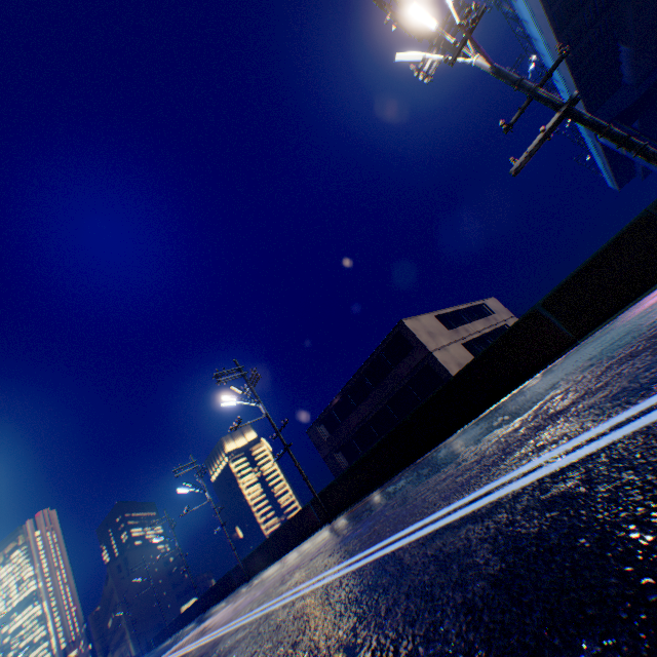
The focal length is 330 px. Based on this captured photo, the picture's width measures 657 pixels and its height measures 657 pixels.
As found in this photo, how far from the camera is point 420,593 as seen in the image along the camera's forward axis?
1.63 meters

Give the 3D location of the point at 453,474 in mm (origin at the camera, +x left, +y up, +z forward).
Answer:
(-1508, -1768, 3971)

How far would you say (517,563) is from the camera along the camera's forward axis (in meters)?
1.26

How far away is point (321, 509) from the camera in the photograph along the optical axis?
15430 millimetres

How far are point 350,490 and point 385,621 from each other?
14035 millimetres

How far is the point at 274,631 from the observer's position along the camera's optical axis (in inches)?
123

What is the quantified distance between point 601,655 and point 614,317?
896cm

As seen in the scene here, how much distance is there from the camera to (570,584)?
3.18 ft

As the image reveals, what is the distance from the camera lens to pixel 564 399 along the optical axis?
3.37 meters

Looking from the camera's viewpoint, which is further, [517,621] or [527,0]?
[527,0]

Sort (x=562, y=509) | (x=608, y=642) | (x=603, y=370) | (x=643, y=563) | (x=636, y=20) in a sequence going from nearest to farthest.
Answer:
(x=608, y=642), (x=643, y=563), (x=562, y=509), (x=603, y=370), (x=636, y=20)

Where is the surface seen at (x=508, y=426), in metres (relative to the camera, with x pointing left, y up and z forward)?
(-2.36, -1.28, 4.30)

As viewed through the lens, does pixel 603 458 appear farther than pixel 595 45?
No

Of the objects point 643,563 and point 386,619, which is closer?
point 643,563

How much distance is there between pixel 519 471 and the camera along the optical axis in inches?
89.0

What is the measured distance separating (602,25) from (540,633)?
118ft

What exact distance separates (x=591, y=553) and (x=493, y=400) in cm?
962

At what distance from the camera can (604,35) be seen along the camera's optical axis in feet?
78.3

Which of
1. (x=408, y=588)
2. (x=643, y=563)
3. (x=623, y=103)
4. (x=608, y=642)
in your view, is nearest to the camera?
(x=608, y=642)

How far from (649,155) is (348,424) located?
2518 centimetres

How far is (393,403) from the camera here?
25.5 m

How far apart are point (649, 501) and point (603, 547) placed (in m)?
0.22

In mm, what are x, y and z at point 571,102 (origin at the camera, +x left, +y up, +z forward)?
(-5263, 4907, 7121)
